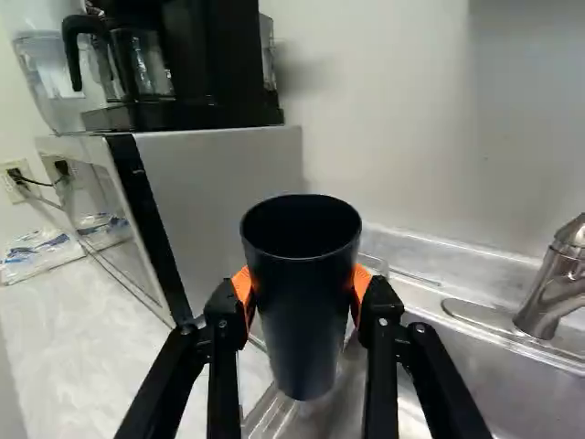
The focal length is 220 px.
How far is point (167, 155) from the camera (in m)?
0.28
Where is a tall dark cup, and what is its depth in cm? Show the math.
Location: (302, 238)
Endpoints: (300, 195), (300, 400)
Apparent size = 400 − 195 = 205 px
Physical size ≈ 16.6 cm
Depth = focal length × physical size / apparent size = 220 × 16.6 / 205 = 17.8 cm
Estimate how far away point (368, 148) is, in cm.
49.2
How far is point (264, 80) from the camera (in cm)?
42.5
